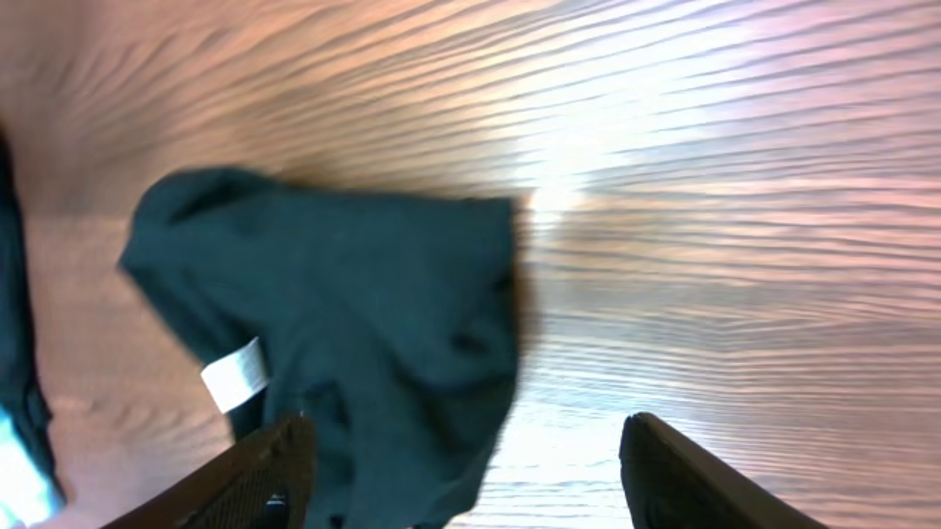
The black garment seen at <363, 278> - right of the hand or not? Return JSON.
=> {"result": false}
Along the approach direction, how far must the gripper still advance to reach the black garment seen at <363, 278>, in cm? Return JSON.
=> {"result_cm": 15.0}
